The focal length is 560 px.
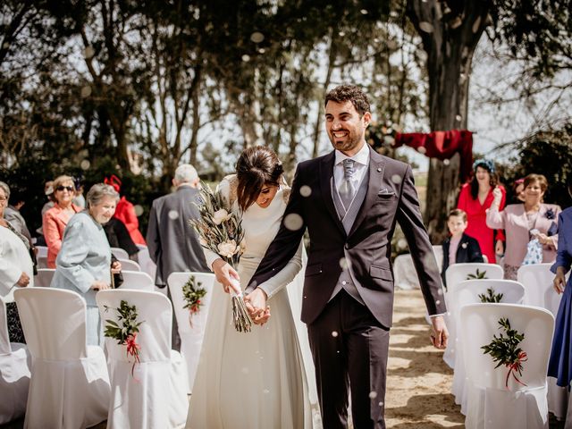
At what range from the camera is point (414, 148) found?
877 centimetres

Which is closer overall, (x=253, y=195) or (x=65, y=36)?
(x=253, y=195)

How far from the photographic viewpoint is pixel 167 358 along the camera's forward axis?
362 cm

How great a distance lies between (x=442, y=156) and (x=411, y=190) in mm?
6418

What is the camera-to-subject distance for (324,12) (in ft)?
41.8

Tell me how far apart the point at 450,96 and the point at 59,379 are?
7992 mm

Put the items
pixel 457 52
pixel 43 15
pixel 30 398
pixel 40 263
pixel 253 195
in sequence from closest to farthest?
pixel 253 195
pixel 30 398
pixel 40 263
pixel 457 52
pixel 43 15

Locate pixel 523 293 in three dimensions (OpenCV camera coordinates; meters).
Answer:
(1.68, 0.56, 3.95)

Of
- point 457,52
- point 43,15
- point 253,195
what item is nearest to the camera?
point 253,195

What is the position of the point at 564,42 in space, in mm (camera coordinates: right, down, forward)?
(5260, -3250, 10523)

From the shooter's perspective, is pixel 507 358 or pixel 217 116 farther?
pixel 217 116

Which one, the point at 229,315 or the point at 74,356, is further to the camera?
the point at 74,356

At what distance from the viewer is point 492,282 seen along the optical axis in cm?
398

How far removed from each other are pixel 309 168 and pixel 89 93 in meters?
11.6

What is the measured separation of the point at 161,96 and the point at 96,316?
1002 centimetres

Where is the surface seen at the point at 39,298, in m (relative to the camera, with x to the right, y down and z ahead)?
(-1.54, 0.53, 3.49)

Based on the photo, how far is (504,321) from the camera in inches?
123

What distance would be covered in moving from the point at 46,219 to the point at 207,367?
3.23 meters

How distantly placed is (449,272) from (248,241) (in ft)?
8.44

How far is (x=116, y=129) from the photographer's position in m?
13.3

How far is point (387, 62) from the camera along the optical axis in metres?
15.3

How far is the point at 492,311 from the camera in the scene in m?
3.17

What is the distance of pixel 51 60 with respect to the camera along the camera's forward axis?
12.9 m
